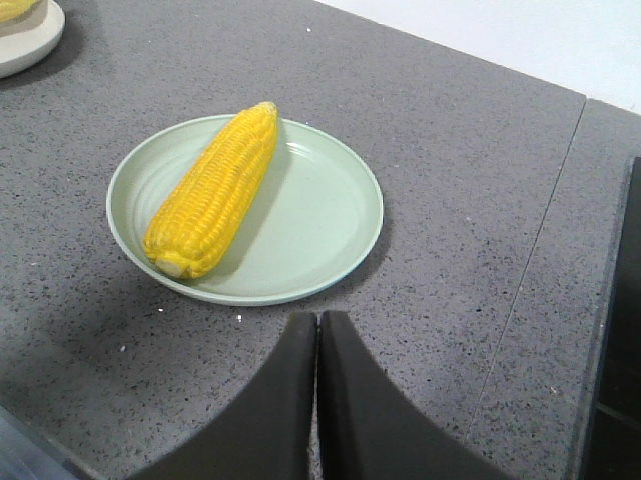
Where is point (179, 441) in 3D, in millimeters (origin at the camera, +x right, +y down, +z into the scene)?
(-74, 113, 260)

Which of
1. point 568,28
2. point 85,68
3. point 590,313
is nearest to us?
point 590,313

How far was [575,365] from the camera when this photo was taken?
0.321 m

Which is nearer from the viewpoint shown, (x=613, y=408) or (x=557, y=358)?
(x=613, y=408)

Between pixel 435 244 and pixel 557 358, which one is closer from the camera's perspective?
pixel 557 358

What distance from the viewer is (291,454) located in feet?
0.206

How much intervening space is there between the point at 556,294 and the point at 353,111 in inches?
9.96

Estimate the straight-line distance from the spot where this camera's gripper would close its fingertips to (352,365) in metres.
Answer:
0.031

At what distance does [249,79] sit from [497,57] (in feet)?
1.024

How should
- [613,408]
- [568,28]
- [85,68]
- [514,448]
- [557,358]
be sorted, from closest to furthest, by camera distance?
[514,448] → [613,408] → [557,358] → [85,68] → [568,28]

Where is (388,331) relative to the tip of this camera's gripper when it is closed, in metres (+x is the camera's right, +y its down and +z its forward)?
(0.042, 0.039, 0.200)

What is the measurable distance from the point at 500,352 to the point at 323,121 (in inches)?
10.44

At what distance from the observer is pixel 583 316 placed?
13.80 inches

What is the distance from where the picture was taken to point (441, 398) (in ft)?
0.964

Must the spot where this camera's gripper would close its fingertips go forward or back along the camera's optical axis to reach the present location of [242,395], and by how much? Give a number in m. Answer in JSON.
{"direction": "back", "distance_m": 0.041}

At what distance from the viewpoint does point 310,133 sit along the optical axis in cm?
42.2

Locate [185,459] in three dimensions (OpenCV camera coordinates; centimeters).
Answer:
(-1.7, 2.9, 6.1)

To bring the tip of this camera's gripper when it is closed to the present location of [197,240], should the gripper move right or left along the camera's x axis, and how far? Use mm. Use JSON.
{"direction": "left", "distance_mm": 76}

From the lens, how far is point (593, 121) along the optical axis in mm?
535

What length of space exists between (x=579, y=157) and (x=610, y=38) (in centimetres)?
16.5

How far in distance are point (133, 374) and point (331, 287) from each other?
0.133 m

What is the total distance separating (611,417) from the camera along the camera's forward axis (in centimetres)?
29.6

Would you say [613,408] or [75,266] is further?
[75,266]

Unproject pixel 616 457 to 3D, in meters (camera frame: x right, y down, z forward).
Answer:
(0.164, 0.130, 0.279)

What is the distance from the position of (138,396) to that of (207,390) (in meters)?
0.037

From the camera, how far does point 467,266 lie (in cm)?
36.8

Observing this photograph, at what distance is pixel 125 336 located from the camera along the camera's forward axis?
0.298 metres
